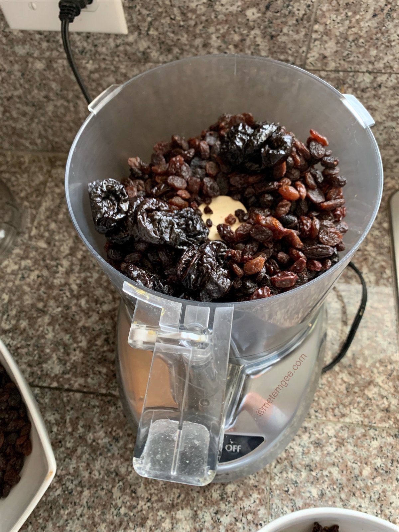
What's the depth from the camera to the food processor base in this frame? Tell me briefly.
Depth: 426 mm.

